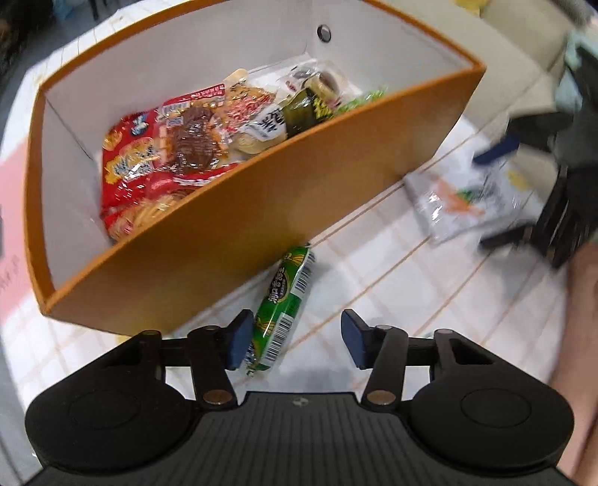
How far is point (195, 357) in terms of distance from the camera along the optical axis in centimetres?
7.9

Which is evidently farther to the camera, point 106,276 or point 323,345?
point 323,345

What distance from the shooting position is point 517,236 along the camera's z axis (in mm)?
165

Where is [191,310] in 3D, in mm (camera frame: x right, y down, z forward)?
(-68, 38, 163)

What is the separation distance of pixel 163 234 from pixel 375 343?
89 millimetres

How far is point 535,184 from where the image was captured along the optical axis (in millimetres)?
263

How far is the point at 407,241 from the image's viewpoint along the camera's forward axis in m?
0.21

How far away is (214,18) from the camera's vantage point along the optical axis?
0.19 metres

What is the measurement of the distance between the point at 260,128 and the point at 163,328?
168 millimetres

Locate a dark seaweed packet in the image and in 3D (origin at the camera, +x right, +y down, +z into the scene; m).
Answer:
[303,111], at (0.002, -0.097, 0.180)

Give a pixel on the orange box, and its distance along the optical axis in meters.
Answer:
(232, 239), 0.121 meters

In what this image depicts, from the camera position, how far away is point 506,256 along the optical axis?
0.21 meters

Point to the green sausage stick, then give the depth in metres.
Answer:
(285,310), 0.159 metres

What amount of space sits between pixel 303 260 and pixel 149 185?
0.12 meters

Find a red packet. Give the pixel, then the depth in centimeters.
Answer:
[135, 164], 19.0 centimeters

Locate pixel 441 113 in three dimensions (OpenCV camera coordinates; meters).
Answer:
(0.097, -0.094, 0.157)

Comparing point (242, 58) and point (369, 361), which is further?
point (242, 58)

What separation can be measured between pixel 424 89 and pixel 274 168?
0.09 m

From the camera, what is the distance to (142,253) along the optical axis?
8.5cm

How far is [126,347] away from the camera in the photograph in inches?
3.04

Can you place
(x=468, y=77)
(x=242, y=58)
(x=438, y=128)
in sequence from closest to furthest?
(x=468, y=77)
(x=438, y=128)
(x=242, y=58)
